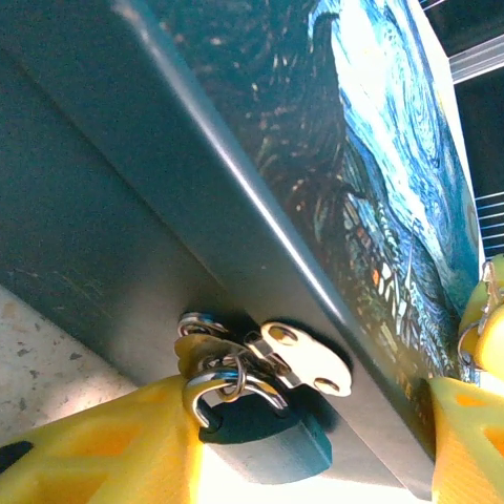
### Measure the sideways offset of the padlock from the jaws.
left by 9mm

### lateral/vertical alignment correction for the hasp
left by 2mm, up by 28mm

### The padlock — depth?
around 84mm

